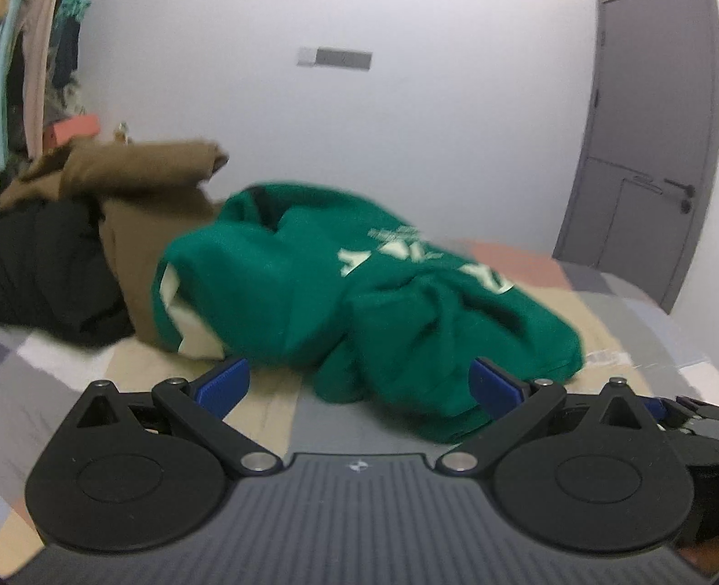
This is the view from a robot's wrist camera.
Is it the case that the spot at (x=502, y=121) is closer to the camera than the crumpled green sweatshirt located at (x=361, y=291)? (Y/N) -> N
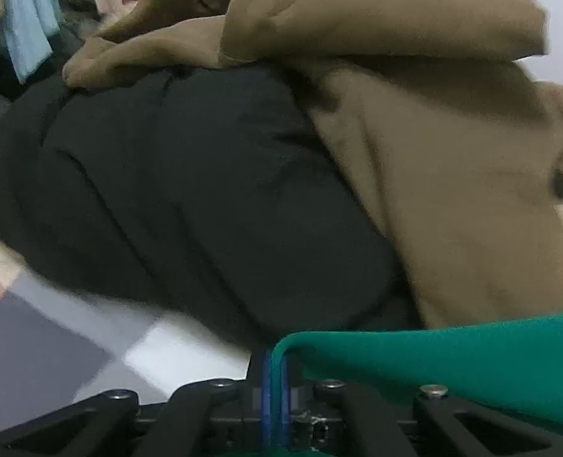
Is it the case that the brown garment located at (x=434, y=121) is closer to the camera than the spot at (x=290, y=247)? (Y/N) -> N
